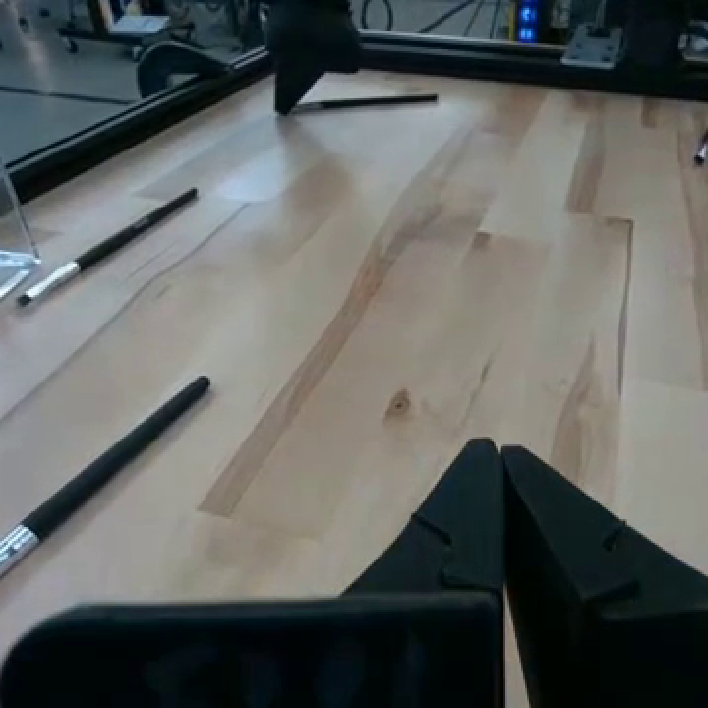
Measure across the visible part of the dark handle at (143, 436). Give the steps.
Actual size ≈ 7.9 cm
Opposite edges: (32, 530), (209, 382)
Apparent size = √((209 − 32)² + (530 − 382)²) = 231 px
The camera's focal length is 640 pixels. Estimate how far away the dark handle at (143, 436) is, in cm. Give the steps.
Depth = focal length × actual size ÷ apparent size = 640 × 7.9 ÷ 231 = 21.9 cm
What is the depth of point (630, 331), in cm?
29.4
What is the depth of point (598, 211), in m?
0.394
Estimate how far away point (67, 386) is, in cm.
25.3
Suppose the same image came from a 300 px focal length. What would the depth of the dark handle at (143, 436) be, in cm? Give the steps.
Depth = focal length × actual size ÷ apparent size = 300 × 7.9 ÷ 231 = 10.3 cm
